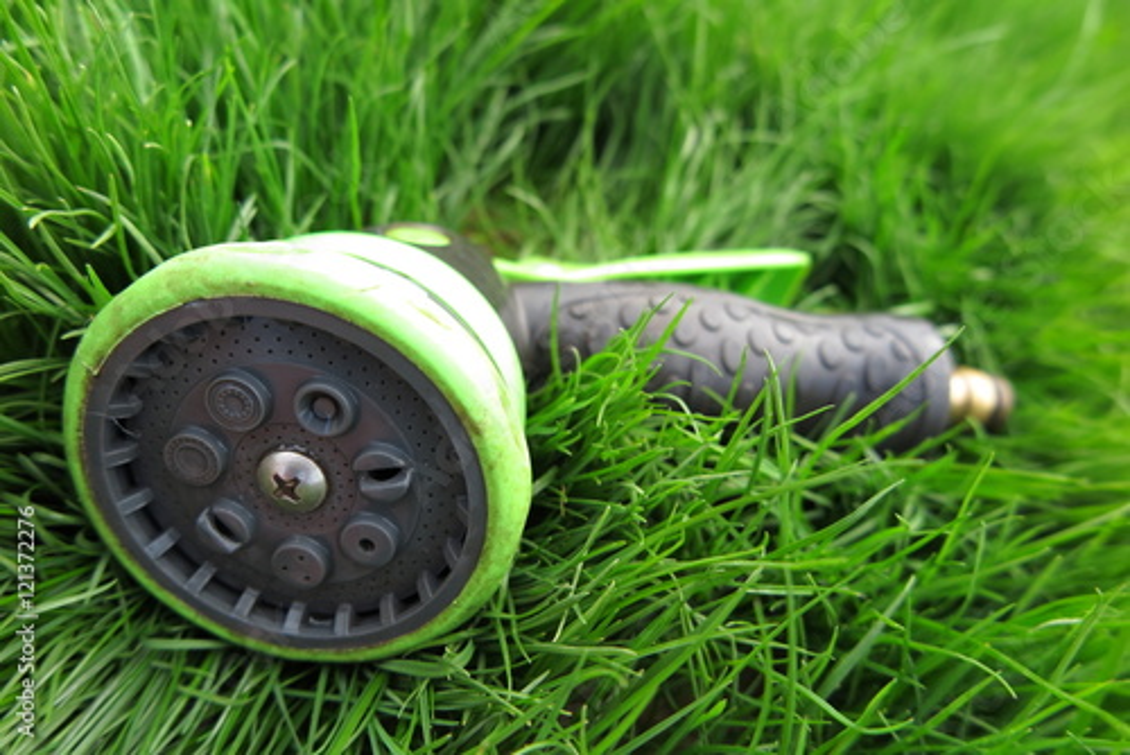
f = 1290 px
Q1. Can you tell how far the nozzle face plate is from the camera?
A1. 19.7 centimetres.

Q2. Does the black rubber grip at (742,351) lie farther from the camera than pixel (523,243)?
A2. No.

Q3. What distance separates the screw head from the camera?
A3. 19.7 centimetres.

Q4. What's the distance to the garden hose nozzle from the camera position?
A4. 19.4 centimetres.

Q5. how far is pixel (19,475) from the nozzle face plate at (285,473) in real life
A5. 5.4 centimetres.

